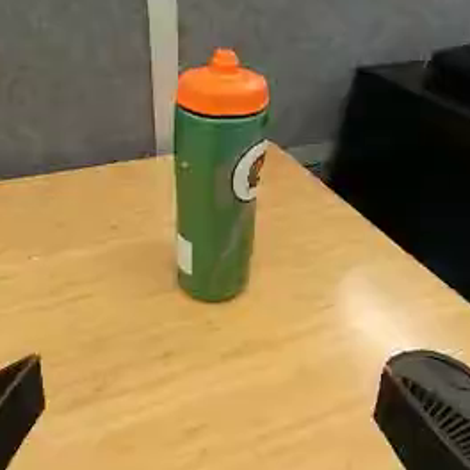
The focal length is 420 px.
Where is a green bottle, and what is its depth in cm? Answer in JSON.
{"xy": [219, 198], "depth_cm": 34.4}
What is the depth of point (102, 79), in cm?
60.8
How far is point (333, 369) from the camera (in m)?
0.361
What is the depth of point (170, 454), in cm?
30.0
